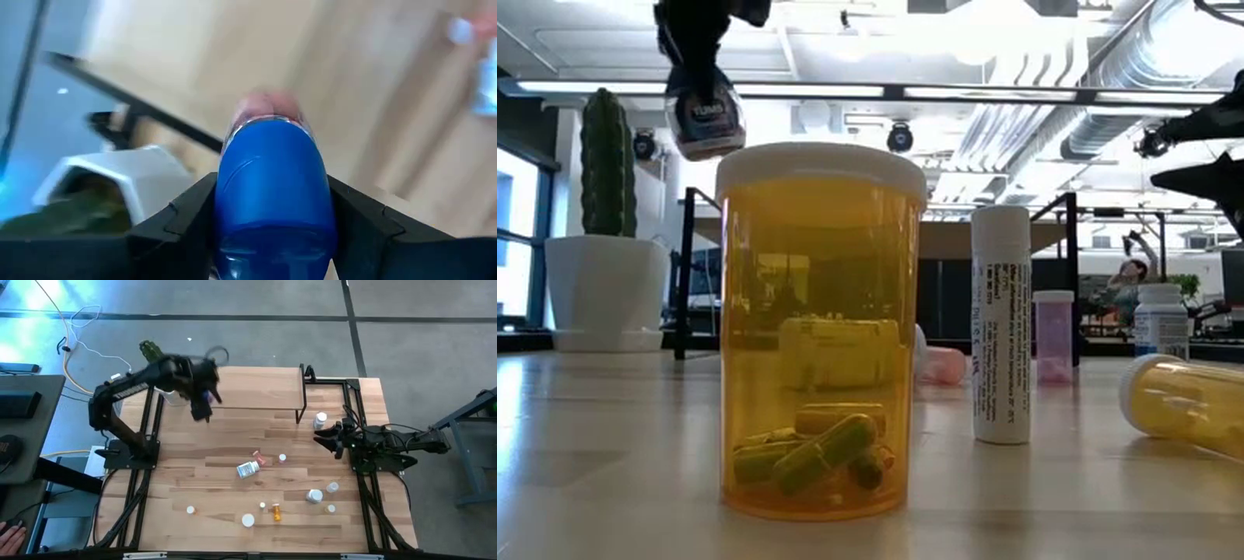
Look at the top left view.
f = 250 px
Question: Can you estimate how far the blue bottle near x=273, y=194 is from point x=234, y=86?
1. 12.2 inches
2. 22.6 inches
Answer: 1.

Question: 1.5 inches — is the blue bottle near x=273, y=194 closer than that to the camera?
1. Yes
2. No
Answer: 2.

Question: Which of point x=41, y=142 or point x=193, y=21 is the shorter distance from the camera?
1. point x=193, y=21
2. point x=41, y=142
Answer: 1.

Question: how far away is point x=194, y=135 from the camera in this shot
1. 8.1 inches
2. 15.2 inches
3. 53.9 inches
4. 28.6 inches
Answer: 2.

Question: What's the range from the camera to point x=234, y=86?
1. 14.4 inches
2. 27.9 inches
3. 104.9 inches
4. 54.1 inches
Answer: 1.

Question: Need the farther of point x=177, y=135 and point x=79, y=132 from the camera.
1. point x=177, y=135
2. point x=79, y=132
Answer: 2.

